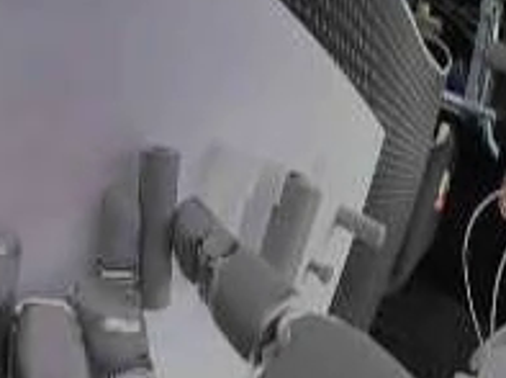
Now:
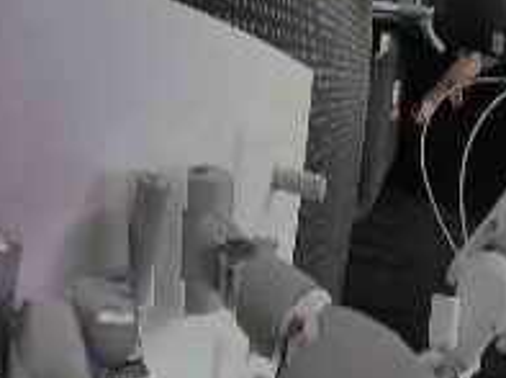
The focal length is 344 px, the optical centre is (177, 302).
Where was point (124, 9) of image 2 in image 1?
[250, 1]
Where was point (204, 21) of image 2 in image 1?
[307, 42]
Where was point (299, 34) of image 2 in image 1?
[377, 91]
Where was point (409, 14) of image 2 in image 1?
[472, 111]
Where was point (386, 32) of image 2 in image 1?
[447, 123]
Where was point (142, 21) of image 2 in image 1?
[261, 19]
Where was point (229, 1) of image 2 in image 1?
[329, 34]
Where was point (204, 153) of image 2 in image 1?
[284, 161]
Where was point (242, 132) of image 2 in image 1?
[317, 157]
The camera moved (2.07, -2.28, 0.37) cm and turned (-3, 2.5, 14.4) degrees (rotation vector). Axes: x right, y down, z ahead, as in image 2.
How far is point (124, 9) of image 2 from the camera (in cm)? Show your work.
Match in image 1: (250, 1)
Lens distortion: too large to triangulate
Estimated depth: about 12.5 cm
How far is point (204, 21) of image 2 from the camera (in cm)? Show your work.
Match in image 1: (307, 42)
Lens distortion: too large to triangulate
Estimated depth: about 16.4 cm
